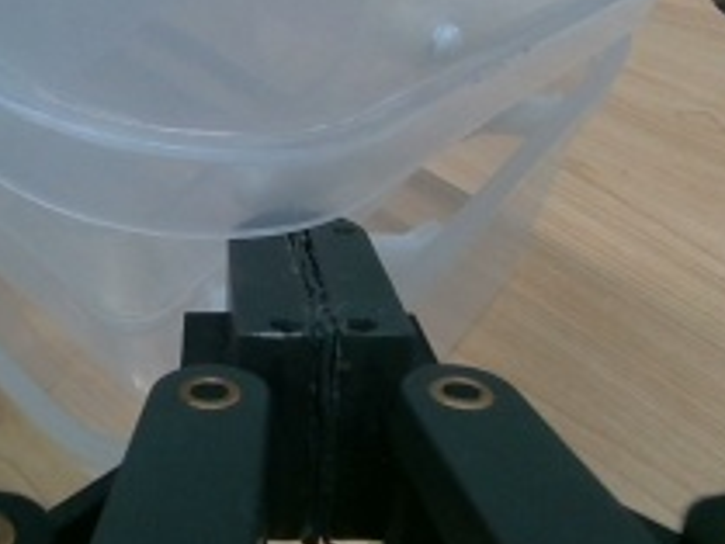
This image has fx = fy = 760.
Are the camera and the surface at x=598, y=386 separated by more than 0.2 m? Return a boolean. true
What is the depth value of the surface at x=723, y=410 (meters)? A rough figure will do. 0.26 m
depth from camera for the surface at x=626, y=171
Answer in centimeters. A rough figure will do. 32 cm
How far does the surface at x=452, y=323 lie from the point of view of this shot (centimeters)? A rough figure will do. 26 cm
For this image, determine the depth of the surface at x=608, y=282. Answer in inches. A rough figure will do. 11 in
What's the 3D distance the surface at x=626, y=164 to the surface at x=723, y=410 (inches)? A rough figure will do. 4 in
